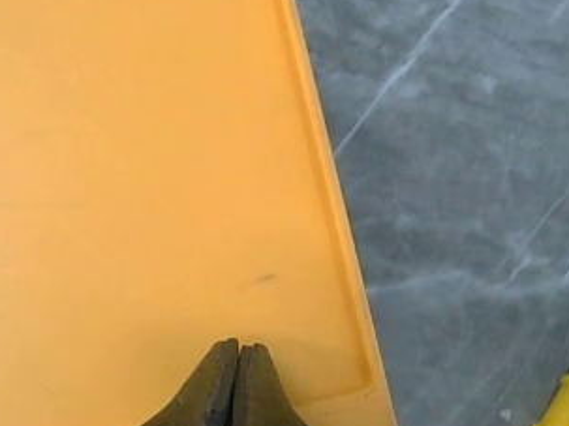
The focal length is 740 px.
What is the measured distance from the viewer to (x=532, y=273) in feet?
1.098

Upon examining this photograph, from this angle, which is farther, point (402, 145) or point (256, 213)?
point (402, 145)

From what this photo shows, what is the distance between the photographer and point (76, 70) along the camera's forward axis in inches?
6.50

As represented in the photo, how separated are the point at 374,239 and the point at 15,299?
0.196 metres

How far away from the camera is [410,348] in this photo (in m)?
0.314

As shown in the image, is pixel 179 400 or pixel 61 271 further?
pixel 61 271

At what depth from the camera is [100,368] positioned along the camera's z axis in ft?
0.485

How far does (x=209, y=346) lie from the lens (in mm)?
152

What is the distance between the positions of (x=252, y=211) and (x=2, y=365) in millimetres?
61

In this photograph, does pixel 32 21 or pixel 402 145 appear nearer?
pixel 32 21

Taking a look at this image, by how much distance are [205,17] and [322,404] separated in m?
0.093

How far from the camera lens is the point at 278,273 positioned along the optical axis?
6.32 inches

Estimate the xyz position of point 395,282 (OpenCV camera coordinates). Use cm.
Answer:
(4.7, 3.0, 31.8)

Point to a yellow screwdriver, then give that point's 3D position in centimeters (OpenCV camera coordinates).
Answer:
[551, 421], at (11.4, 8.9, 31.1)

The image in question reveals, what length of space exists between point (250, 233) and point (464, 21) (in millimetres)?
231

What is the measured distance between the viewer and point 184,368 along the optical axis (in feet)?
0.491

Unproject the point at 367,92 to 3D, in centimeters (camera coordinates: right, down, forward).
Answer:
(3.6, -5.3, 33.3)

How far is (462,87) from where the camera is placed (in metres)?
0.345
